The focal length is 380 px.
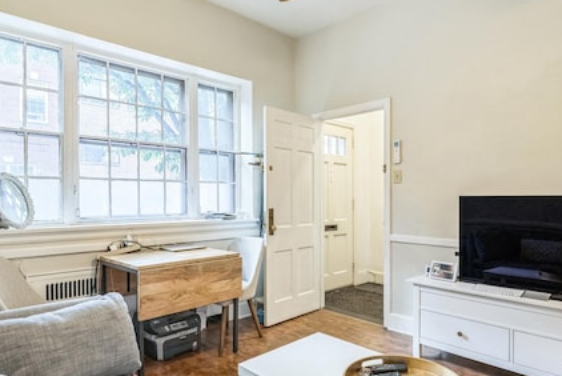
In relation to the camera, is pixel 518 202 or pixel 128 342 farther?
pixel 518 202

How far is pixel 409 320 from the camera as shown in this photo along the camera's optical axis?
3.18 metres

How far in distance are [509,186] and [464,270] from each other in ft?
2.24

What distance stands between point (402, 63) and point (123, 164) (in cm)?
251

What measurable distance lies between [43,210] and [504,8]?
11.8ft

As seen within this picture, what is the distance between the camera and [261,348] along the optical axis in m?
2.92

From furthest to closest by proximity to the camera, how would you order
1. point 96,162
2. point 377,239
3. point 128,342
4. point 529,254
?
1. point 377,239
2. point 96,162
3. point 529,254
4. point 128,342

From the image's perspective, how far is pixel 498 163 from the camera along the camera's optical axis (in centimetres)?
277

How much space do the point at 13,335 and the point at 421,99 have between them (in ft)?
10.2

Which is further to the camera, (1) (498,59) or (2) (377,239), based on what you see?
(2) (377,239)

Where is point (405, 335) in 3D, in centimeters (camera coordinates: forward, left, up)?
(318, -106, -126)

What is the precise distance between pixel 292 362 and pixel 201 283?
3.86 feet

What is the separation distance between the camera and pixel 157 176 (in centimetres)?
330

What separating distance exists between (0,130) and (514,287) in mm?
3533

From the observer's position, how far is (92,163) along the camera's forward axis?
2.95 m

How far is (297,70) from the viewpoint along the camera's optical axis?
13.8 feet

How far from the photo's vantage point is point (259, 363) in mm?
1643

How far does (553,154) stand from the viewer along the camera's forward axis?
2524mm

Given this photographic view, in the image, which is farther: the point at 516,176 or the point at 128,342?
the point at 516,176

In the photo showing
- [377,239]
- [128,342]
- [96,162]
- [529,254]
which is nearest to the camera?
[128,342]

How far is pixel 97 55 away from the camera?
118 inches

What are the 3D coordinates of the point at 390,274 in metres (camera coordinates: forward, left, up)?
(3.34, -0.98, -0.77)

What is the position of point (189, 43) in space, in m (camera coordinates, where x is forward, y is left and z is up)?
(3.35, 0.79, 1.24)
